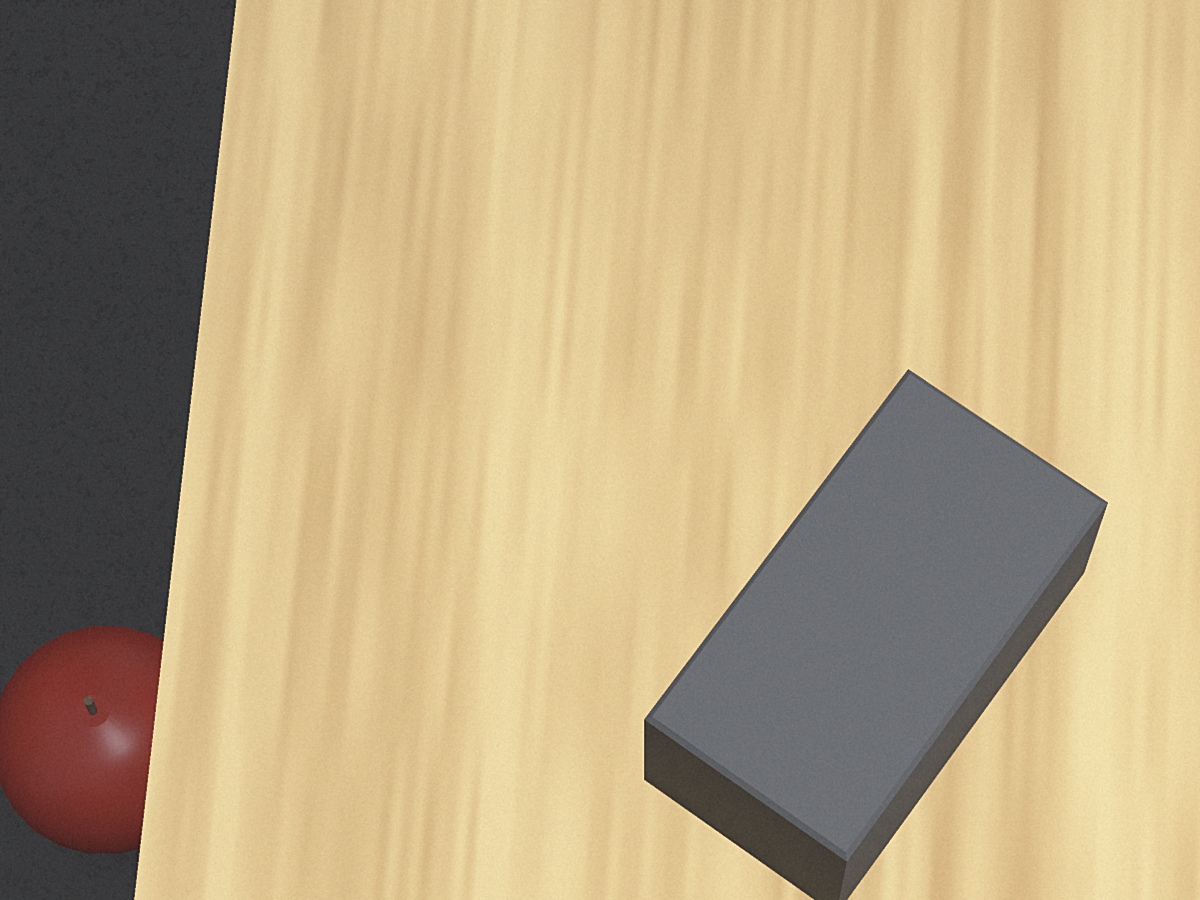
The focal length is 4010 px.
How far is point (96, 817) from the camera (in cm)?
109.2
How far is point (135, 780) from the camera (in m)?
1.089
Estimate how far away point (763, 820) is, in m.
0.551
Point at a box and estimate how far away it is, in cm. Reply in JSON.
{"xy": [870, 640], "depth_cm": 55.0}
